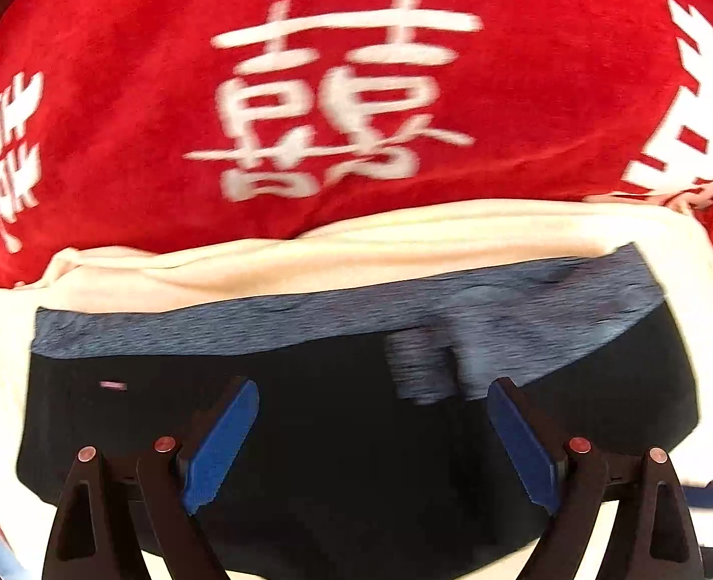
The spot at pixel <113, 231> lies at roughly 22.4 cm from the camera.
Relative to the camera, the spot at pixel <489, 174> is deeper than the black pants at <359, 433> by 4.3 cm.
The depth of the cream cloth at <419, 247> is 24.5 cm.
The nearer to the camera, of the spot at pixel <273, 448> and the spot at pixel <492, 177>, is the spot at pixel <273, 448>.
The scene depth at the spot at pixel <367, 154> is 19.7 cm.
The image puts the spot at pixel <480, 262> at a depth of 23.9 cm.
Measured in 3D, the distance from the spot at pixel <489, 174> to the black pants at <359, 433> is 21.2 cm.
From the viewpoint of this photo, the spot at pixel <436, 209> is 24.9 cm away.
